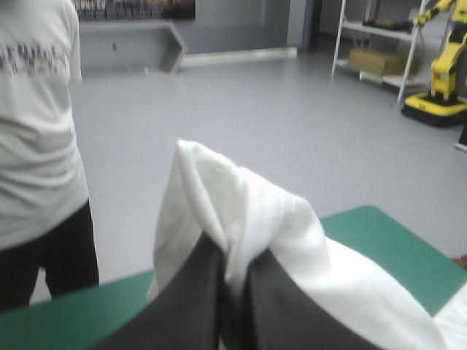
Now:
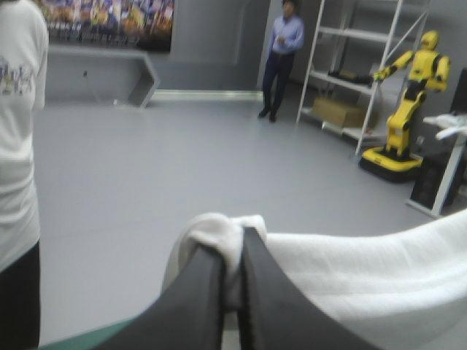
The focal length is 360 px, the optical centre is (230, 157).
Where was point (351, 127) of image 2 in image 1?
[391, 76]
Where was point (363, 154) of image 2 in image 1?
[406, 102]
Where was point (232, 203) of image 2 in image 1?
[270, 164]
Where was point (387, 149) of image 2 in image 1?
[432, 95]
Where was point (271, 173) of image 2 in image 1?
[307, 131]
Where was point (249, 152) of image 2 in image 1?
[284, 112]
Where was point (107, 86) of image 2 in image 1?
[137, 57]
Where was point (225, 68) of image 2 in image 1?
[252, 26]
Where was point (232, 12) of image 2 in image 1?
out of view
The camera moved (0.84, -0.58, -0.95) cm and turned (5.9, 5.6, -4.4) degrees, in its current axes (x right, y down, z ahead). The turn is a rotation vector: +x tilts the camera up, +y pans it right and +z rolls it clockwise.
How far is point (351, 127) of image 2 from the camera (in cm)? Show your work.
Same point in image 1: (391, 76)
Lens distortion: small
Corrected for the turn = (391, 76) rotated by (-5.9, -5.6, 4.4) degrees = (352, 127)
Shift in x = 352 − 351 = 1 px, too small to triangulate
Depth ≈ 481.1 cm
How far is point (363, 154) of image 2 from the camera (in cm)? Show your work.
Same point in image 1: (406, 102)
Lens distortion: small
Corrected for the turn = (406, 102) rotated by (-5.9, -5.6, 4.4) degrees = (365, 153)
Shift in x = 365 − 363 = 2 px, too small to triangulate
Depth ≈ 391.2 cm
